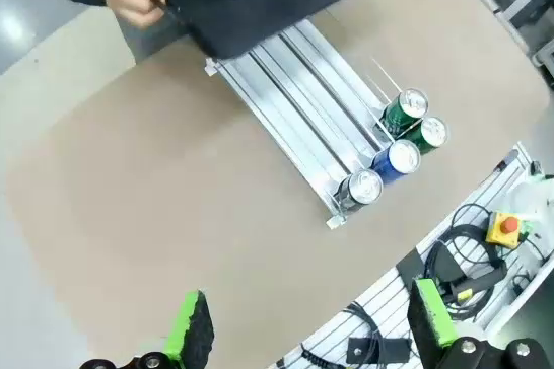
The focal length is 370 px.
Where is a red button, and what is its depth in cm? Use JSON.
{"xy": [510, 224], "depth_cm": 73.7}
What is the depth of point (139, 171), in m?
0.619
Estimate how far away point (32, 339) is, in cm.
130.6
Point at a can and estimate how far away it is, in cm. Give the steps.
Position in the image: (400, 160)
Edge pixels: (387, 148), (406, 174)
Apparent size = sqrt((406 - 387)^2 + (174 - 148)^2) = 32 px
Actual size ≈ 4.8 cm
Distance = focal length * actual size / apparent size = 370 * 4.8 / 32 = 55.5 cm
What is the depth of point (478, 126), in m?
0.712
